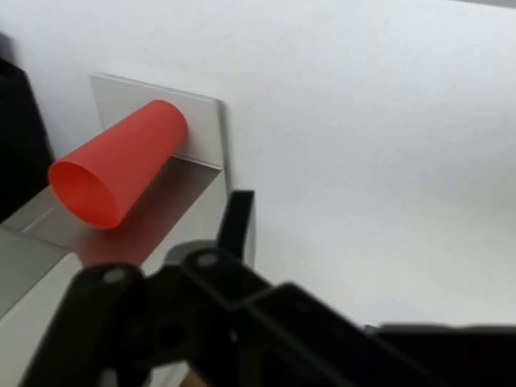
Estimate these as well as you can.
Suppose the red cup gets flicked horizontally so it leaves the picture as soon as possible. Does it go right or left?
left

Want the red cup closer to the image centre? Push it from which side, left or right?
left

